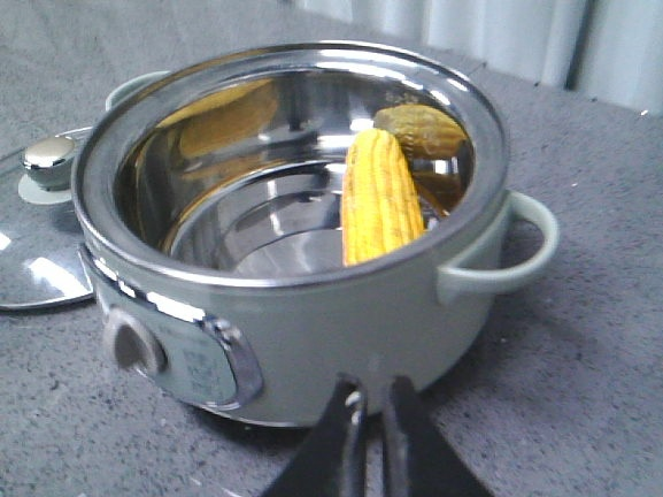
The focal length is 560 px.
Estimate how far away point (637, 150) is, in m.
0.533
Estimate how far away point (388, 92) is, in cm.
38.3
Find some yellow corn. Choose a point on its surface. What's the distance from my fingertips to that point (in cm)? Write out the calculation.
Where the fingertips would meet: pixel (375, 416), depth ≈ 11.7 cm
Yellow corn: pixel (382, 212), depth ≈ 32.0 cm
Ahead = object depth − fingertip depth = 32.0 − 11.7 = 20.3 cm
Right of the fingertips ≈ 0.5 cm
Down from the fingertips ≈ -6.1 cm
Straight-line distance = √(ahead² + right² + down²) = √(20.3² + 0.5² + (-6.1)²) = 21.2 cm
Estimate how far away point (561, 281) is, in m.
0.417
